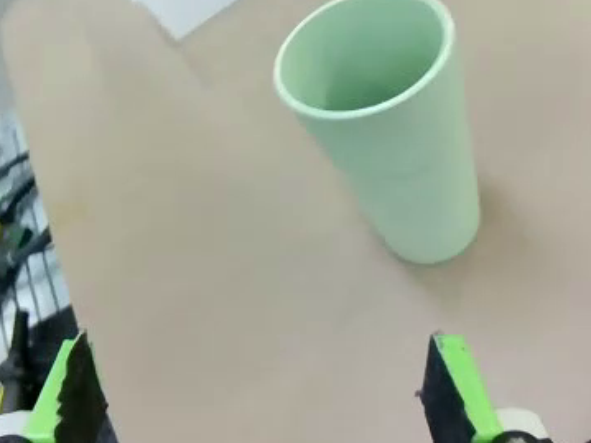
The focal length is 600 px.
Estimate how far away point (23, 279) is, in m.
0.744
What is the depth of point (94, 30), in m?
0.750
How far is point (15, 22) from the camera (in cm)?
90.3
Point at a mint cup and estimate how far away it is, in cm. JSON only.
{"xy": [369, 74], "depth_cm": 32.9}
